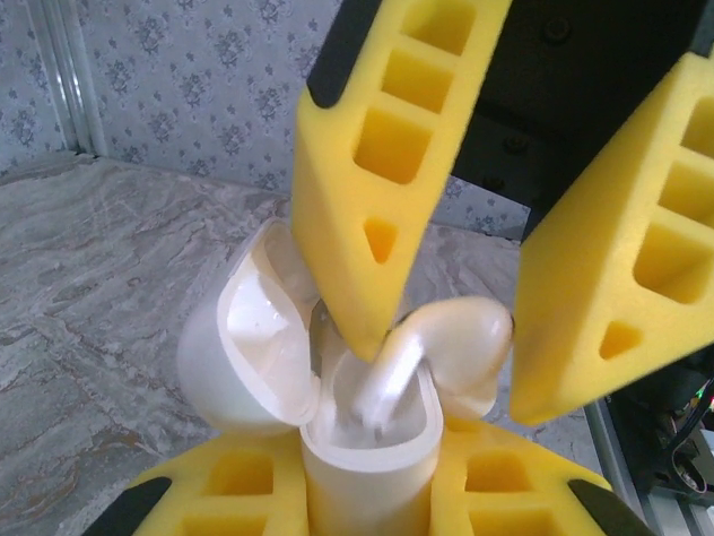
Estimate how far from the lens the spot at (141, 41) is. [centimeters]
59 cm
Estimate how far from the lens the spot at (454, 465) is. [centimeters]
7 cm
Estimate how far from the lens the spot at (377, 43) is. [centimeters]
7 cm
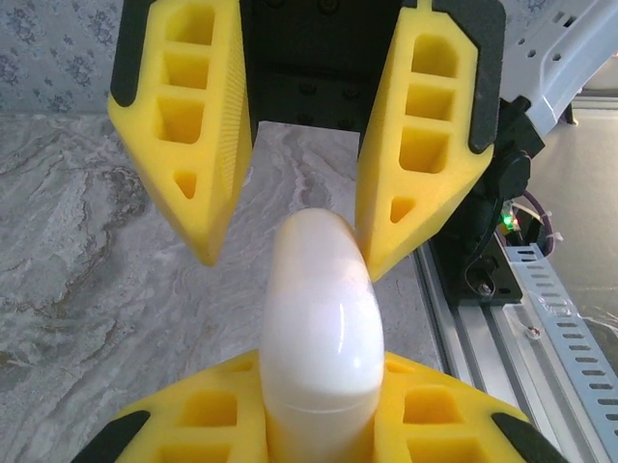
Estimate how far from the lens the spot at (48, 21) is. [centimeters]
52 cm
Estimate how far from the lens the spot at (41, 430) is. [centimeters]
26 cm
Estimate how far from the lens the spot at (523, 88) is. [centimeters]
26 cm
